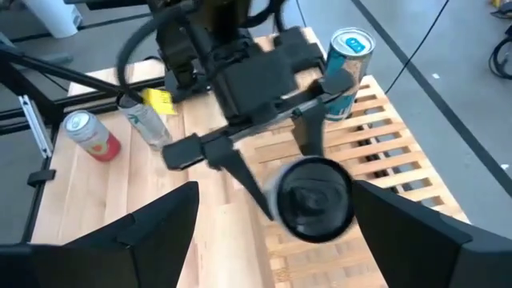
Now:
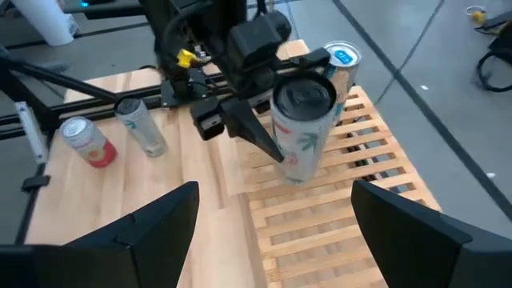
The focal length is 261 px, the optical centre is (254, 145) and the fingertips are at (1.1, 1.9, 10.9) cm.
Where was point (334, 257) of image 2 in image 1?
[344, 256]
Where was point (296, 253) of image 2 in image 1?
[305, 251]
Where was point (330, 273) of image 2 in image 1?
[340, 273]
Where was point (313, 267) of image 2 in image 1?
[323, 267]
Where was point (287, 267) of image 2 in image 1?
[296, 267]
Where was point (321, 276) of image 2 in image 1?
[331, 276]
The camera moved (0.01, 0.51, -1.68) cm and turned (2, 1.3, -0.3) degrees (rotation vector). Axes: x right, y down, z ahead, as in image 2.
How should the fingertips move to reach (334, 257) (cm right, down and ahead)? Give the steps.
In image 1: (344, 256)
Lens distortion: small
With the camera's turn undone = (344, 256) rotated by (-2, -1.3, 0.3) degrees = (338, 266)
Parallax in y = 266 - 257 = 9 px, too small to triangulate
Depth ≈ 32.7 cm
Right of the camera = (x - centre x) · depth / focal length = (334 - 254) · 32.7 / 261 = 10.0 cm
Down from the camera = (y - centre y) · depth / focal length = (257 - 145) · 32.7 / 261 = 14.0 cm
Offset = (right, down, depth) - fingertips = (10.0, 14.0, 32.7) - (1.1, 1.9, 10.9) = (8.9, 12.1, 21.8) cm
If I closed now, would that point be between the fingertips? no
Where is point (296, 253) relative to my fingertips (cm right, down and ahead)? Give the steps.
In image 1: (305, 251)
Lens distortion: small
With the camera's turn undone = (305, 251) rotated by (-2, -1.3, 0.3) degrees = (299, 262)
Parallax in y = 262 - 253 = 9 px, too small to triangulate
Depth ≈ 33.4 cm
Right of the camera = (x - centre x) · depth / focal length = (296 - 254) · 33.4 / 261 = 5.4 cm
Down from the camera = (y - centre y) · depth / focal length = (253 - 145) · 33.4 / 261 = 13.8 cm
Offset = (right, down, depth) - fingertips = (5.4, 13.8, 33.4) - (1.1, 1.9, 10.9) = (4.3, 11.9, 22.5) cm
If I closed now, would that point be between the fingertips? no
